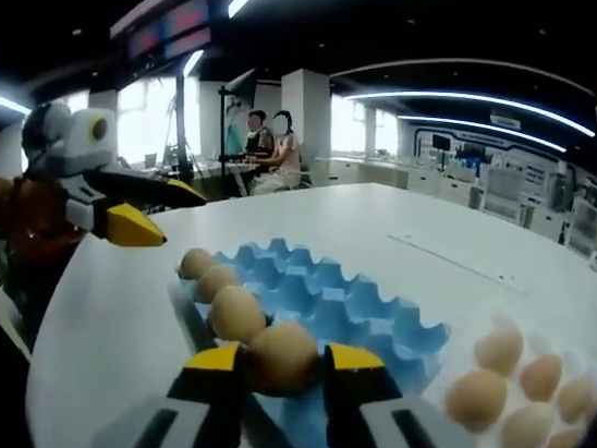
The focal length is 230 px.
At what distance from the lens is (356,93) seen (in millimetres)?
5060

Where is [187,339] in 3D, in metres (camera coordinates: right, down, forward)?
(-0.094, 0.099, 0.162)

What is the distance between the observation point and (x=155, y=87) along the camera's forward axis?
3.10m

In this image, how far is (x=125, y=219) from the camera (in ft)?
0.40

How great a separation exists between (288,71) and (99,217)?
16.650 feet

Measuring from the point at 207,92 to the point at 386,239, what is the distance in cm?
483.6

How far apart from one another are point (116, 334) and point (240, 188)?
209.8 cm

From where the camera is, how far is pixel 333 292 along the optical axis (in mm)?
178

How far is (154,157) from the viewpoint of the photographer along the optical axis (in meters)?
2.46

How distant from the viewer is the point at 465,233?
44.2 centimetres

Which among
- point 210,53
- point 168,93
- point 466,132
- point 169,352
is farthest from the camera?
point 466,132

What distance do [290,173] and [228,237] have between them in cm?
196.3

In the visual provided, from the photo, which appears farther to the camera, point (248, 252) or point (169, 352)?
point (248, 252)

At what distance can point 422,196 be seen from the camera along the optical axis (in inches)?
34.01

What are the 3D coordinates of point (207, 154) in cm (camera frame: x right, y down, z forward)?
(-180.5, -143.4, 420.5)

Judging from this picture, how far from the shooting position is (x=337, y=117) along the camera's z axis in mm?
5336

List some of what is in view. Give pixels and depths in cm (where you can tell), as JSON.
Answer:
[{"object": "blue egg tray", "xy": [345, 297]}, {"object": "white tray", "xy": [463, 348], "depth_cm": 11.5}]

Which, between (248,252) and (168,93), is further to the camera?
(168,93)
